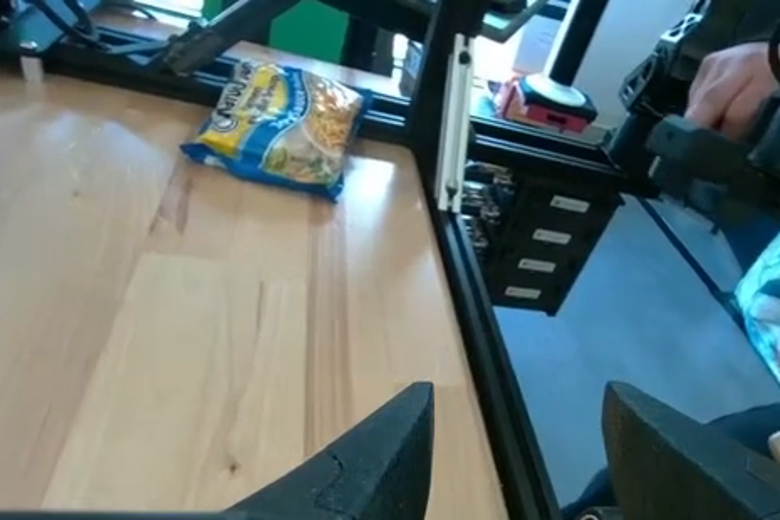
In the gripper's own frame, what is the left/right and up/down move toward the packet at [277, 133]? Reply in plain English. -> For a straight-on approach to the packet at [277, 133], shift the end effector 15.1cm to the left and 4.0cm up.
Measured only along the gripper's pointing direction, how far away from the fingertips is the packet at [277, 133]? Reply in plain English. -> The packet at [277, 133] lies ahead of the gripper tips, along the gripper axis, by 32.4cm.
